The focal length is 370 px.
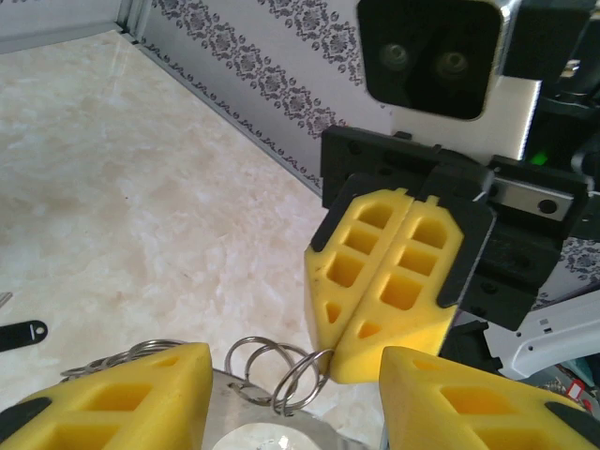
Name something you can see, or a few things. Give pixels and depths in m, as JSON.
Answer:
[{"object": "table", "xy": [141, 187], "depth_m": 0.489}]

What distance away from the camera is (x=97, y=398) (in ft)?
0.227

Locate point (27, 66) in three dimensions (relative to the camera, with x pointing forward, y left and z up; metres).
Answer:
(0.504, 0.367, 0.224)

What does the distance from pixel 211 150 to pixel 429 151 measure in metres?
0.508

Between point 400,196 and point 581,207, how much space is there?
0.065 metres

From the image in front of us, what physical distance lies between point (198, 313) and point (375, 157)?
339mm

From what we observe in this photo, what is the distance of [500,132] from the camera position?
0.429 feet

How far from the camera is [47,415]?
0.060 m

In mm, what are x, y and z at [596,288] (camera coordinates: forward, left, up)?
(692, -576, -114)

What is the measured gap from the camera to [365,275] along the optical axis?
0.390 ft

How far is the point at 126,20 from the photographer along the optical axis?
701 mm

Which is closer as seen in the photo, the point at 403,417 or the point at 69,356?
the point at 403,417

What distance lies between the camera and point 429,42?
113mm

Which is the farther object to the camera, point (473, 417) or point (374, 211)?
point (374, 211)

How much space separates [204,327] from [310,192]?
13.57 inches

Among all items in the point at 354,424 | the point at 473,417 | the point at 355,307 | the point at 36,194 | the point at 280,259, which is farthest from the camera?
the point at 280,259

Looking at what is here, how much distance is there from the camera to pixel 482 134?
13.5 cm

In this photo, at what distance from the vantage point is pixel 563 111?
0.172 metres
